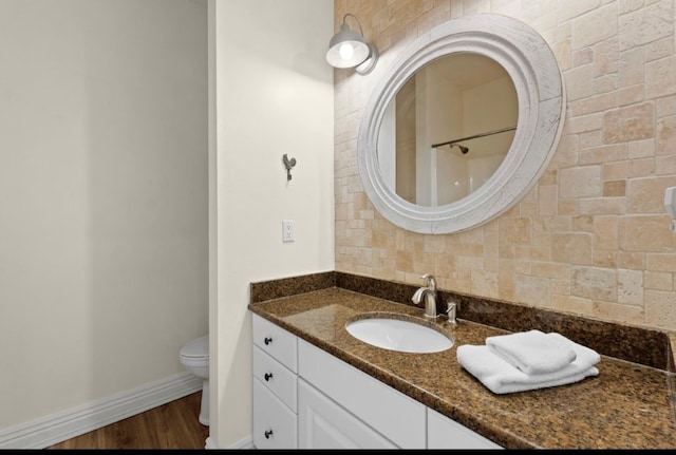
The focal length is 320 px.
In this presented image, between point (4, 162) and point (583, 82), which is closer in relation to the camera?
point (583, 82)

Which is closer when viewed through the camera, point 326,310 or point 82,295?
point 326,310

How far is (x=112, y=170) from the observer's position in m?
1.87

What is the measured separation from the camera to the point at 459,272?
4.18 feet

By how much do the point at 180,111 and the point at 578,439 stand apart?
245cm

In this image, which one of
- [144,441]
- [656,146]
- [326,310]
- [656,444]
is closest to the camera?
[656,444]

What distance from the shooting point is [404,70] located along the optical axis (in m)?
1.46

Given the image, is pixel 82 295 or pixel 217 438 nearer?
pixel 217 438

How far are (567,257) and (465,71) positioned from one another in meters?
0.79

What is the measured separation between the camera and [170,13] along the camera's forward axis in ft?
6.81

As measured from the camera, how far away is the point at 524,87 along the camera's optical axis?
1.07 meters

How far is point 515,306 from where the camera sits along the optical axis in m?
1.10

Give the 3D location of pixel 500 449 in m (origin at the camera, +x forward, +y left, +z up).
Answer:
(0.61, -0.31, -0.43)

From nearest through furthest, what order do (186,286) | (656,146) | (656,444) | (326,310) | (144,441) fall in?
(656,444) < (656,146) < (326,310) < (144,441) < (186,286)

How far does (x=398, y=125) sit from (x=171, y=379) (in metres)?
2.11

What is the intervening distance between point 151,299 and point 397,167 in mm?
1728

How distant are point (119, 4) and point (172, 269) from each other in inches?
64.6

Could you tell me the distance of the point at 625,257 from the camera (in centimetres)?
88

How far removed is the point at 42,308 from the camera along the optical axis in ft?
5.45

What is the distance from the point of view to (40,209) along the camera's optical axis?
1648 millimetres

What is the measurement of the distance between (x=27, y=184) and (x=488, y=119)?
7.22ft

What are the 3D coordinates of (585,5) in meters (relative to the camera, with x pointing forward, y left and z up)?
(0.96, -0.75, 0.67)

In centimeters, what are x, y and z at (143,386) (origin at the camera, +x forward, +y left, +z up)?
(197, 122, -100)
